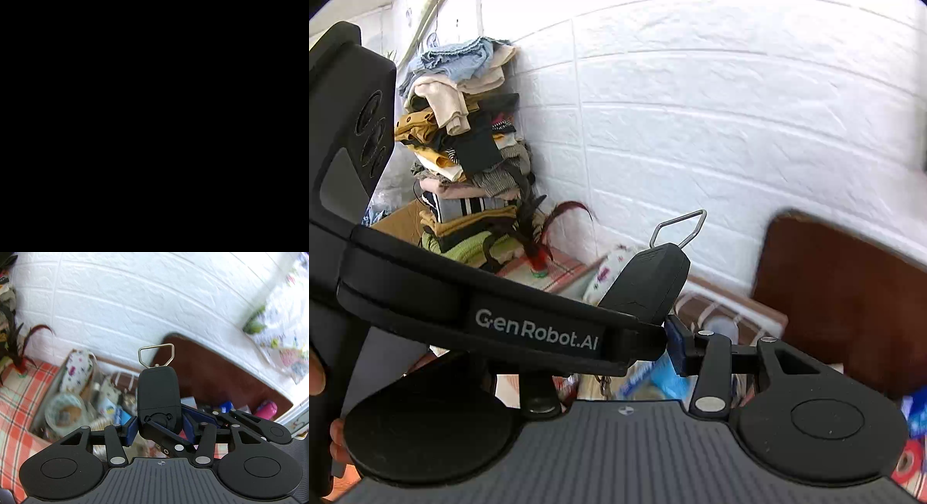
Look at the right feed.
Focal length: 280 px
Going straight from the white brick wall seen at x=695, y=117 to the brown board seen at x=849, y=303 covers 12.0 inches.
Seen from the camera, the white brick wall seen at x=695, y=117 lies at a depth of 12.9 inches.
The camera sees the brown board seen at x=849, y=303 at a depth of 10.9 inches.
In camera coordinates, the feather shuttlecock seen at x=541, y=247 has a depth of 22.9 inches.
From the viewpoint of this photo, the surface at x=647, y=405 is 2.3 inches away.
